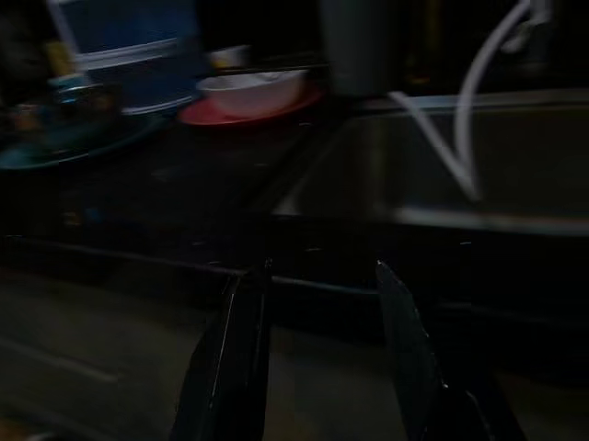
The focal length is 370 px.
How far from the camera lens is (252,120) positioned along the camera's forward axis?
0.488m

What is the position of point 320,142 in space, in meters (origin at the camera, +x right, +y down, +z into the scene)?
(0.036, -0.092, 0.492)

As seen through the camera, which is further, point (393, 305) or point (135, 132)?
point (135, 132)

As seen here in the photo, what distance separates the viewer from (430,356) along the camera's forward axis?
0.072m

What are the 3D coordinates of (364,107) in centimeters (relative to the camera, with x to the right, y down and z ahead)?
(11.6, -17.0, 60.4)

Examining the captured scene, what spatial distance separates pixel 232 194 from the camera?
33.8 centimetres

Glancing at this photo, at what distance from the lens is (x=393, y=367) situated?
0.289 ft

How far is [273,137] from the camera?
0.468 metres

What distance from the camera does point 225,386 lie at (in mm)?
64

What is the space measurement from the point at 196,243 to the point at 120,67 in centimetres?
51.1

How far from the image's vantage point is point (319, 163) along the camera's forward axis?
46.7 cm

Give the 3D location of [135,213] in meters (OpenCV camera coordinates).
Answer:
(-0.140, 0.001, 0.328)

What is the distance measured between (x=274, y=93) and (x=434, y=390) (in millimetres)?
479

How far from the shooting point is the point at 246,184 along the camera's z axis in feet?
1.160

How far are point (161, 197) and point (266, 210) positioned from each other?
0.328 feet

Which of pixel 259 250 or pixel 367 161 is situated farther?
pixel 367 161

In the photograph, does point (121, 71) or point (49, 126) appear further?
point (121, 71)

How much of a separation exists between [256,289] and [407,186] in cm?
58.1

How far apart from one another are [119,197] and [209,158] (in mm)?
109

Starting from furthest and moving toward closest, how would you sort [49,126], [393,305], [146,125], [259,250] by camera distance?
[146,125]
[49,126]
[259,250]
[393,305]

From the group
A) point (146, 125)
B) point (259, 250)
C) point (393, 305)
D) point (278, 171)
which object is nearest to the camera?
point (393, 305)

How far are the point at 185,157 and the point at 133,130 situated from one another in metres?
0.143

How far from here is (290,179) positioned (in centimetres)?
40.5
